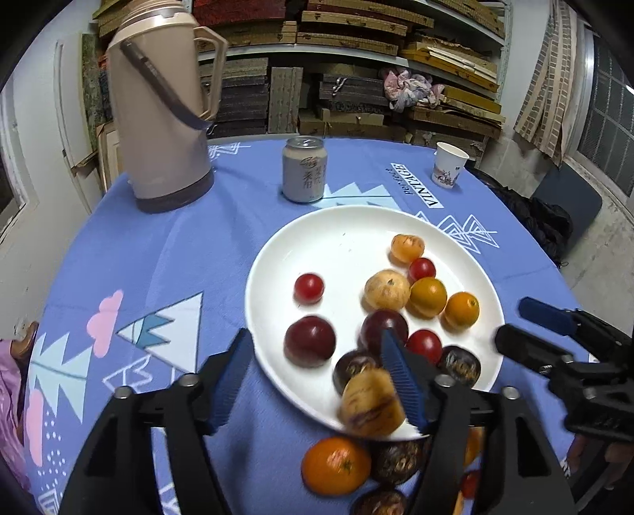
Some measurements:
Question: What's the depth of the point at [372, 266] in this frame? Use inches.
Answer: 10.5 in

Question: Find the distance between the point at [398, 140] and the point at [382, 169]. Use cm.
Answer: 102.0 cm

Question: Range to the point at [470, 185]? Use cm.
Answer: 47.2 cm

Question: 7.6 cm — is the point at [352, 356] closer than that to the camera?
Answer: no

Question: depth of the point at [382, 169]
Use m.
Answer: 0.461 m

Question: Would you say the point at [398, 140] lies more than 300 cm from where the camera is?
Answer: no

